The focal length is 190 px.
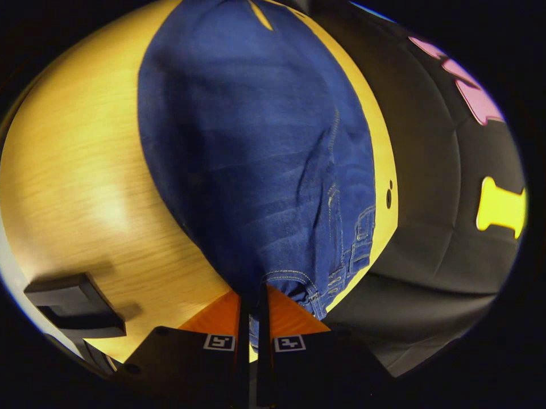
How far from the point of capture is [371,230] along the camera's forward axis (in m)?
0.273

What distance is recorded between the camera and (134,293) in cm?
7.5

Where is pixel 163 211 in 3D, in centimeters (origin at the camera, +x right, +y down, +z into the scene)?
(-6.1, 0.4, 8.8)

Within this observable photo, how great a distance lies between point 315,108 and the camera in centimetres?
15.6

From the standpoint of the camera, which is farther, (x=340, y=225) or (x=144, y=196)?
(x=340, y=225)

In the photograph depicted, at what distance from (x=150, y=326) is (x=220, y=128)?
0.162m

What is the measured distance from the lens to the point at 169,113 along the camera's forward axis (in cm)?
8.1

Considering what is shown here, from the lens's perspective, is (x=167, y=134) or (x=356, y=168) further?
(x=356, y=168)

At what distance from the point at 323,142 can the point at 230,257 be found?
142 mm

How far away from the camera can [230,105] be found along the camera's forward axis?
10.3 cm

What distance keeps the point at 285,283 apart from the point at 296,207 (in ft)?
0.227

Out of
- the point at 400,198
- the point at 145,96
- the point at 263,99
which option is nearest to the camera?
the point at 145,96

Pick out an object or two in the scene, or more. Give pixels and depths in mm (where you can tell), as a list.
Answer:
- black open box (72, 303)
- jeans (257, 147): 117 mm
- table (69, 170)
- black booth wall (450, 187)

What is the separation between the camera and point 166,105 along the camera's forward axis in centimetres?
7.9

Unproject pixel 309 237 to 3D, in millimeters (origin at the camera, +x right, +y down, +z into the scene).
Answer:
(31, 31, 145)

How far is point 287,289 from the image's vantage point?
13.4 centimetres

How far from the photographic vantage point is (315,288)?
14.5 centimetres

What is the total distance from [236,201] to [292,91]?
12.5 cm
